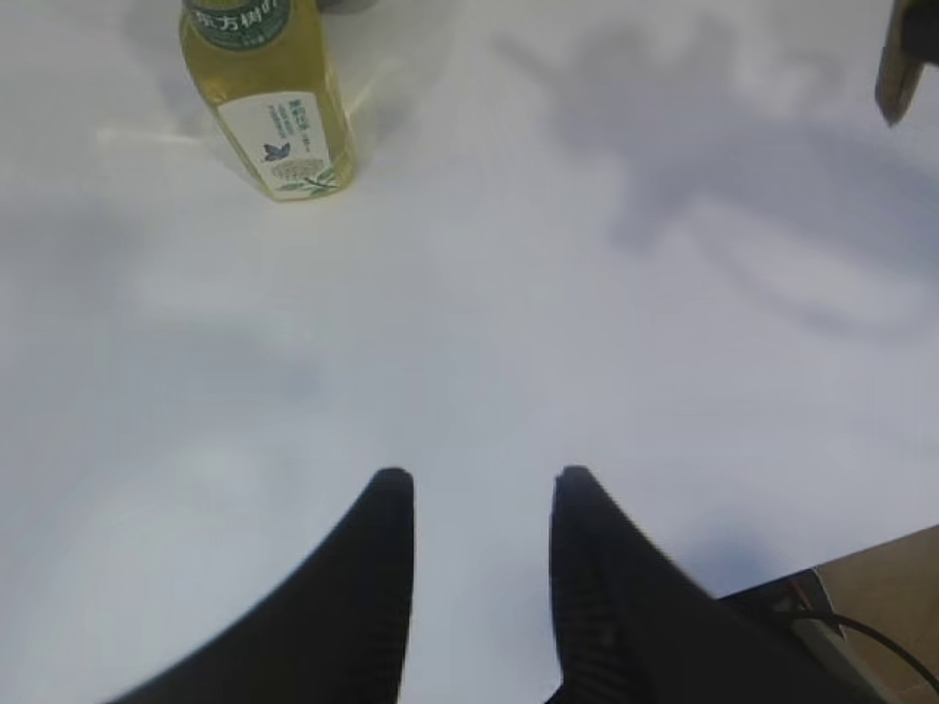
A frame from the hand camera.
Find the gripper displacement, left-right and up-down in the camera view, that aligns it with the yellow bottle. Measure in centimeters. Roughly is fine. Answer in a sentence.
The in-plane displacement between the gripper axis and the yellow bottle amounts to 9 cm left and 7 cm up.
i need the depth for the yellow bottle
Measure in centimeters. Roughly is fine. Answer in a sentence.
The camera sees the yellow bottle at a depth of 31 cm.
